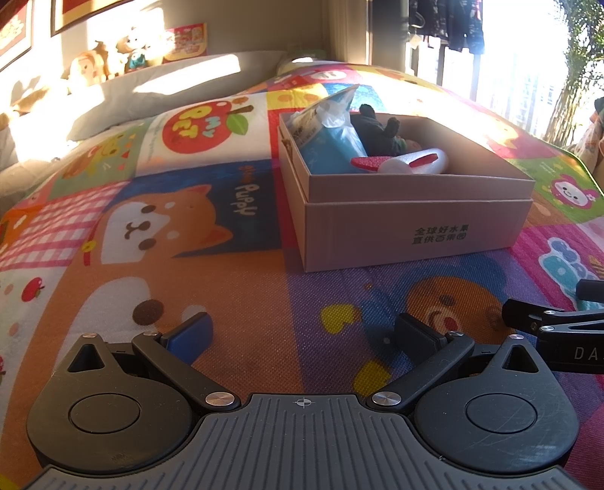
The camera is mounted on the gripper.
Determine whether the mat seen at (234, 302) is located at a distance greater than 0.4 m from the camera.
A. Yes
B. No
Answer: B
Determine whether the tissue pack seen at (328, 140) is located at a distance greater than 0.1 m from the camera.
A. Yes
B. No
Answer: A
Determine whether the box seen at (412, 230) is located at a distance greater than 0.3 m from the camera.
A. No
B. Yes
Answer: A
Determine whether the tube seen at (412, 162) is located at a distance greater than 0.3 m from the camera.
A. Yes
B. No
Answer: B
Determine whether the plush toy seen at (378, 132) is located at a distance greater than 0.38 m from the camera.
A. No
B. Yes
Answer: A
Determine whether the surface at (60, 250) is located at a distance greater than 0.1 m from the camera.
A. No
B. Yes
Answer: B
